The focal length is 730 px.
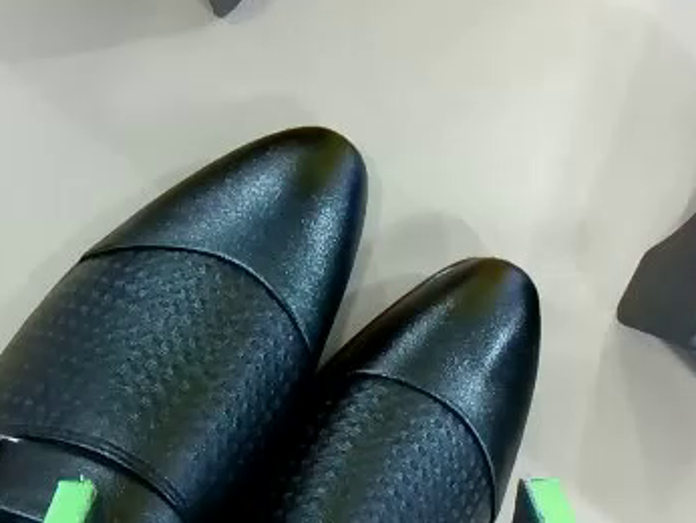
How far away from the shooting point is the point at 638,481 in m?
0.289

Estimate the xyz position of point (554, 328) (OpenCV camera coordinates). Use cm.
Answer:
(8.5, 2.7, 29.1)

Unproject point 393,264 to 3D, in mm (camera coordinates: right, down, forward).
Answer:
(17, 1, 279)

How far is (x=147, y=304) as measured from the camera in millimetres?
207

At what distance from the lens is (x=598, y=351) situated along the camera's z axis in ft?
0.967

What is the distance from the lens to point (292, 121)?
28.0 centimetres

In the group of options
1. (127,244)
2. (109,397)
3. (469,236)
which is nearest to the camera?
(109,397)

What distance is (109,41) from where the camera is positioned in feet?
0.881

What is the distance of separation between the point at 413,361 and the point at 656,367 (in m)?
0.138

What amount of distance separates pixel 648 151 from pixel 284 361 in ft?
0.687

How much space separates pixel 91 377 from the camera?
7.53 inches

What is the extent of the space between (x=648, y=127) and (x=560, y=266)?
89 millimetres

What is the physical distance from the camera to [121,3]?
273mm

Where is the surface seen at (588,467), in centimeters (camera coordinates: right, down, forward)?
(10.1, 8.4, 28.4)

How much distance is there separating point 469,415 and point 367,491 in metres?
0.048

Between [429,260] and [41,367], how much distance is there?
15.2 cm

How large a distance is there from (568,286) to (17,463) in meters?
0.223

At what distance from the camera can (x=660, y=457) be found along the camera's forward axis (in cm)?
29.4

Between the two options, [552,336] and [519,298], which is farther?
[552,336]

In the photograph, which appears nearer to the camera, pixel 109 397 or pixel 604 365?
pixel 109 397

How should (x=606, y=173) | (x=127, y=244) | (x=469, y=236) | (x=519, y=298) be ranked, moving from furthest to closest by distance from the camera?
1. (x=606, y=173)
2. (x=469, y=236)
3. (x=519, y=298)
4. (x=127, y=244)

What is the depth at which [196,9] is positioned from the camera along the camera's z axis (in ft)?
0.917

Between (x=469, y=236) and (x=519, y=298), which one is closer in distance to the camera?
(x=519, y=298)
